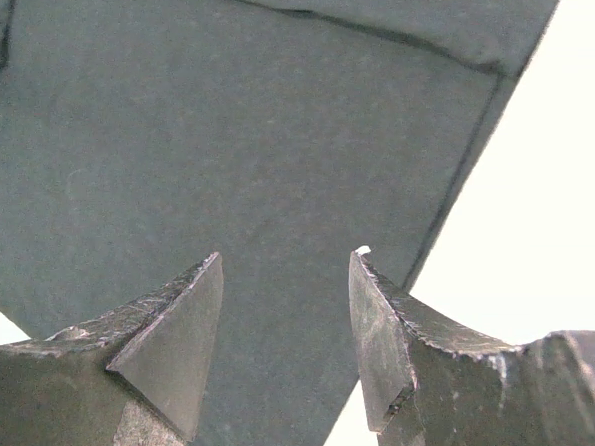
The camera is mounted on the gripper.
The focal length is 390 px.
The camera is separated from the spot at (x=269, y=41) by twenty-five centimetres.
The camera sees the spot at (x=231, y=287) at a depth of twenty-seven centimetres.
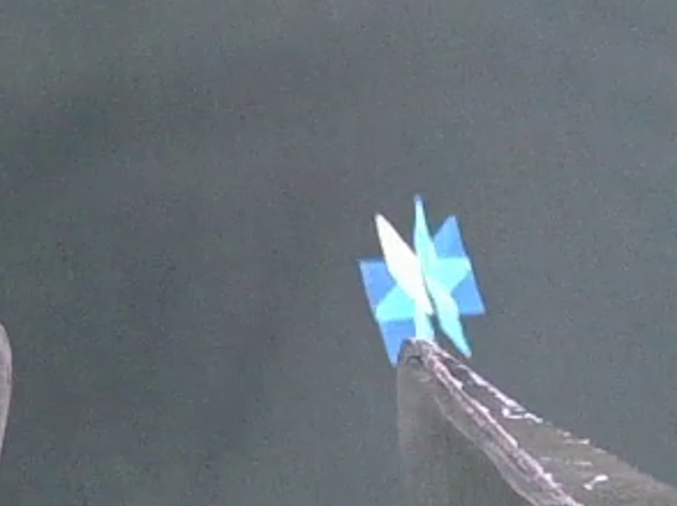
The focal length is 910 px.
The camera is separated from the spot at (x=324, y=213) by thirty-four centimetres.
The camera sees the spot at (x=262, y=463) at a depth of thirty-three centimetres.
